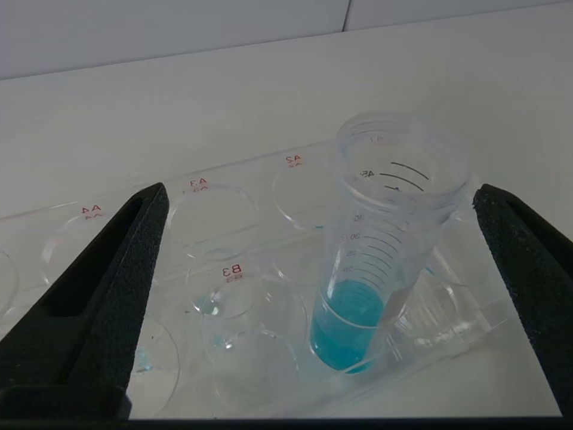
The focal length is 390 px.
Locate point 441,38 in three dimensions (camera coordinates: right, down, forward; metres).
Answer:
(0.143, -0.162, 0.347)

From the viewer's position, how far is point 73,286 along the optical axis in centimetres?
8.0

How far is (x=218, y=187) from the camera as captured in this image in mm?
227

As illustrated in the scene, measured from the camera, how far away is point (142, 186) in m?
0.221

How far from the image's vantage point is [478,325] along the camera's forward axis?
19.7 centimetres

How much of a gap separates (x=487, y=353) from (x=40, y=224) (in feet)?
0.782

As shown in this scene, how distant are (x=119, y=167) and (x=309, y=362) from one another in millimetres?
154

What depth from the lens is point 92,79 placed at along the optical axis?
0.267m

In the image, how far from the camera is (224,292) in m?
0.190

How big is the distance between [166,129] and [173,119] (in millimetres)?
10

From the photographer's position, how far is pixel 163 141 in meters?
0.243

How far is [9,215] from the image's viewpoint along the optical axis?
20.3 centimetres

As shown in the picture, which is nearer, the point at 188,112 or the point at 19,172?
the point at 19,172

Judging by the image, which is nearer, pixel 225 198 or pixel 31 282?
pixel 31 282

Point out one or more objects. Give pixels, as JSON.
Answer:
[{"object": "clear rack", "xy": [455, 325]}]

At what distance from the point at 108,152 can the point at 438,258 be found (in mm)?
203

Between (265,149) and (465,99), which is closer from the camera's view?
(265,149)

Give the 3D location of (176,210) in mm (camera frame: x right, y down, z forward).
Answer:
(-61, -2, 215)
